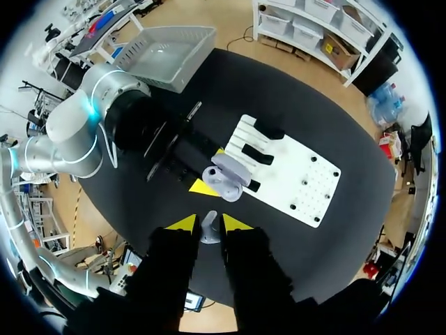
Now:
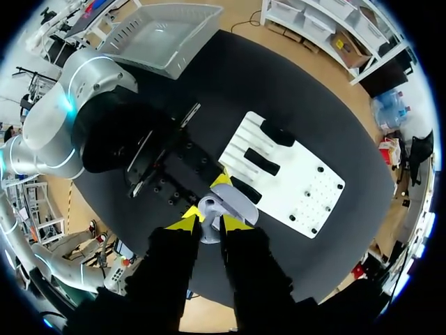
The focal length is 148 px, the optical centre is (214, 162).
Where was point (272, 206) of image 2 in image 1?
[271, 196]
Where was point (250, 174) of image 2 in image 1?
[249, 168]
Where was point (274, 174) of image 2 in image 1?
[269, 164]
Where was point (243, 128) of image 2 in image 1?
[240, 129]
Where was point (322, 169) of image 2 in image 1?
[315, 159]
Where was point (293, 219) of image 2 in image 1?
[294, 208]
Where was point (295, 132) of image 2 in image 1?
[287, 129]
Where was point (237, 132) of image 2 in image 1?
[234, 133]
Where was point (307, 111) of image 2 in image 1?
[295, 110]
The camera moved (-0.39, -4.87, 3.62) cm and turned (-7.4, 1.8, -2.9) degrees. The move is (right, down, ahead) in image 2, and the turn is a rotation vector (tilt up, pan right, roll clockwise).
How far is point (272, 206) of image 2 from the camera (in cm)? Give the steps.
In image 1: (271, 196)
Lens distortion: too large to triangulate
Estimated depth: about 27.6 cm
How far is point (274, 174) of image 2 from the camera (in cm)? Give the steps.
In image 1: (269, 164)
Lens distortion: too large to triangulate
Estimated depth: about 23.9 cm
